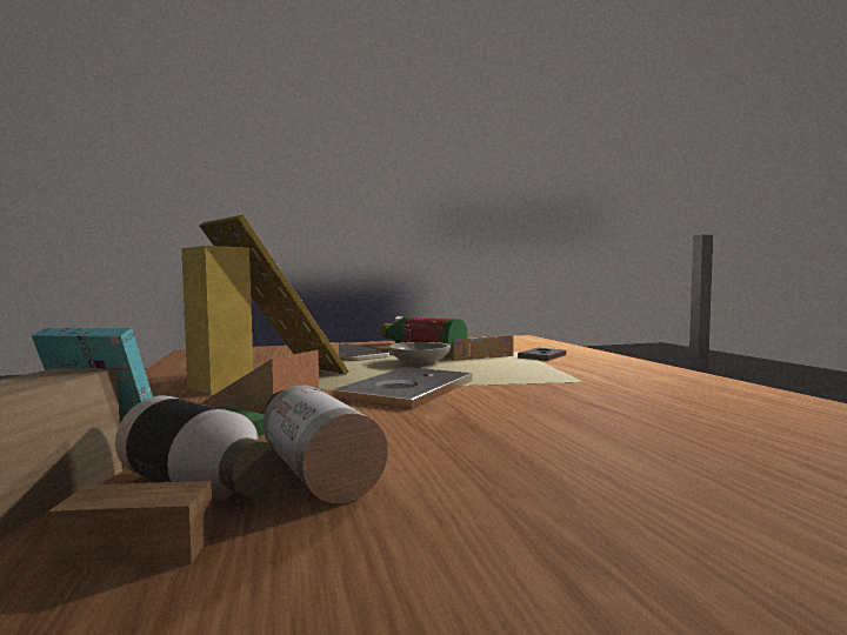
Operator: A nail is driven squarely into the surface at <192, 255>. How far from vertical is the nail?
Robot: 90 degrees
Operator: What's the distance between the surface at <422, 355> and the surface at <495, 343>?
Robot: 153 millimetres
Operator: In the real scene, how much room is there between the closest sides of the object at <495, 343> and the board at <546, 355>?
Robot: 15 millimetres
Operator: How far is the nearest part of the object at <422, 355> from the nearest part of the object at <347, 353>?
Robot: 34 millimetres
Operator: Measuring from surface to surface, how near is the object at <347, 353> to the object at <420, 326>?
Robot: 51 millimetres
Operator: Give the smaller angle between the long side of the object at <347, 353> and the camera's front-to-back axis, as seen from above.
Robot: 37 degrees
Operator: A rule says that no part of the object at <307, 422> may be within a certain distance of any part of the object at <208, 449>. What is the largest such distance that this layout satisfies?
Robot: 9 millimetres
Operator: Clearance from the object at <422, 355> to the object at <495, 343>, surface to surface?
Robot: 8 millimetres
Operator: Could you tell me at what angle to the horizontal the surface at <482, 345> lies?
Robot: 90 degrees
